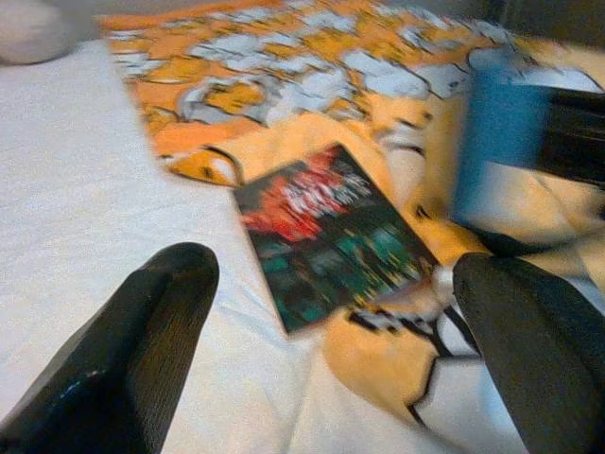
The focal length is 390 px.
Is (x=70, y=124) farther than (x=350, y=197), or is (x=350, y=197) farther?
(x=70, y=124)

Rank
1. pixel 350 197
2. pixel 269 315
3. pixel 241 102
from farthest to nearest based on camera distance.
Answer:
pixel 241 102
pixel 350 197
pixel 269 315

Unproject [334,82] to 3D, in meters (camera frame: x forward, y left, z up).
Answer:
(0.664, -0.051, 0.251)

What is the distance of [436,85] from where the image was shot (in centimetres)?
62.4

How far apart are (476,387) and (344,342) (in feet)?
0.274

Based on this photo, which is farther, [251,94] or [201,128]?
[251,94]

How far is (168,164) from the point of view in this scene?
49.4 centimetres

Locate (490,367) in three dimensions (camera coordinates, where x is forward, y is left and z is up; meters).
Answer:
(0.087, -0.042, -0.032)

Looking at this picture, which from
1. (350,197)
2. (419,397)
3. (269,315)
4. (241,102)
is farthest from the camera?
(241,102)

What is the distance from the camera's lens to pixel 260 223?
0.392m

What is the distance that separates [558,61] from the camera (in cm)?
67.9

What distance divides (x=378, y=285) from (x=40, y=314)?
0.300 meters

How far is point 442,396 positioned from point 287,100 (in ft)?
1.653

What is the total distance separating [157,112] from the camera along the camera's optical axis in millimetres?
619

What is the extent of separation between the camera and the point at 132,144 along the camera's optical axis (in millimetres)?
564

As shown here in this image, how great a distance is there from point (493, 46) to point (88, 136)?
759 mm

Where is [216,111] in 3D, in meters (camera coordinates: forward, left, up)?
(0.605, 0.138, 0.184)

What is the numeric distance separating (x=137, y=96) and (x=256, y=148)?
0.332 m

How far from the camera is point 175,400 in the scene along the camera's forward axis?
8.1cm

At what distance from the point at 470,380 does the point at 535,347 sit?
176mm

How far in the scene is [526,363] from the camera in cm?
7.3

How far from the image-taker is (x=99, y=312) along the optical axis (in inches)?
2.65

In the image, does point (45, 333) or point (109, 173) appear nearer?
point (45, 333)
